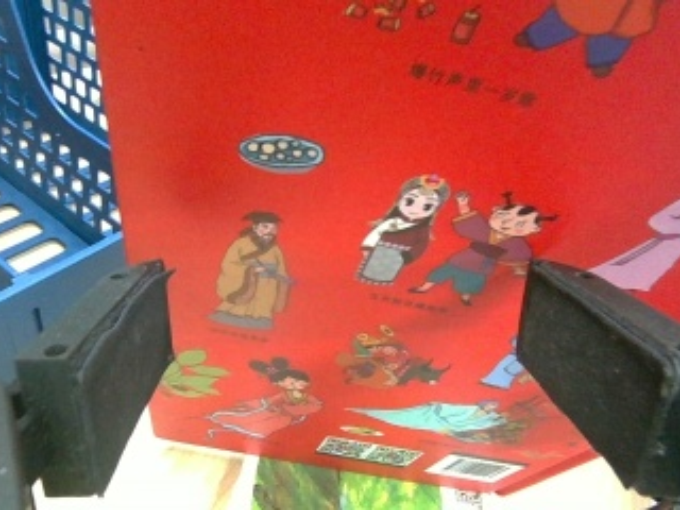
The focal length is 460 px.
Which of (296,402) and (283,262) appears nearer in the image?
(283,262)

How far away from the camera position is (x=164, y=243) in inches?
3.67

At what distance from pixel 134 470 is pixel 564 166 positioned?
21.2cm

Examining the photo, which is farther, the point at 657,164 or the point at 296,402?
the point at 296,402

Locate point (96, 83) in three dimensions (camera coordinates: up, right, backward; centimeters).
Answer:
(13.1, -18.5, -33.3)

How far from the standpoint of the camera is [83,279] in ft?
0.58

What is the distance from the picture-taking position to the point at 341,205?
97mm

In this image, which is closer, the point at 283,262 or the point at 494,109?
the point at 494,109

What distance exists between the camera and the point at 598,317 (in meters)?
0.07

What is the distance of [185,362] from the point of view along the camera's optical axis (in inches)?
5.83

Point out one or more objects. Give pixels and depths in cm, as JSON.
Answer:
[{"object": "back cover", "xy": [381, 160], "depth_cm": 8.9}]

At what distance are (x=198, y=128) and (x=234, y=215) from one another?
1.20 inches

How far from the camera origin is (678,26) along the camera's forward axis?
0.232ft

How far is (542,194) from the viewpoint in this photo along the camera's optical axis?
0.09 metres

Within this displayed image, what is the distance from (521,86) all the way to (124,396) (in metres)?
0.08

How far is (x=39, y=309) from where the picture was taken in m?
0.17

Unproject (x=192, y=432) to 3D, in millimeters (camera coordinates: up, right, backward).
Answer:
(-78, -65, -198)

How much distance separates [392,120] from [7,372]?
0.583 feet
